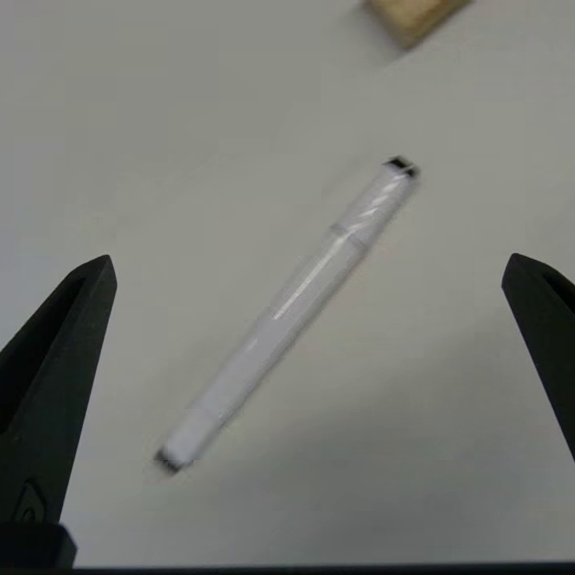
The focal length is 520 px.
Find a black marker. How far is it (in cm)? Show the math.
Pixel: (290, 307)
Edges: (163, 468), (411, 164)
Size in pixels = √((411 − 163)² + (468 − 164)²) = 392 px
Actual size ≈ 16.5 cm
Depth = focal length × actual size ÷ size in pixels = 520 × 16.5 ÷ 392 = 21.9 cm
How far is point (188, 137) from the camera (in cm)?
23.1
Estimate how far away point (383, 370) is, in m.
0.21
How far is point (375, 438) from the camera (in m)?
0.21
